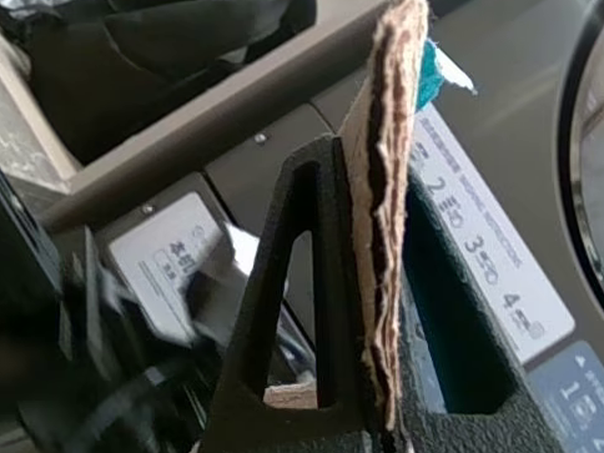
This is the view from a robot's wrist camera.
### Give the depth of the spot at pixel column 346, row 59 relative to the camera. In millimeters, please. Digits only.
767

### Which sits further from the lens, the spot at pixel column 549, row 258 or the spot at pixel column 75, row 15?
spot at pixel column 75, row 15

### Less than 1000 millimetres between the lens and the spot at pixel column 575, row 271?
yep

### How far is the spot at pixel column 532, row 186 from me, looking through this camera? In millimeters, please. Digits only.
748

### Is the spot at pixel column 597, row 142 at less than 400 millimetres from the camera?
nope

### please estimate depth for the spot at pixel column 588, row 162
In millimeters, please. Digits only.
750

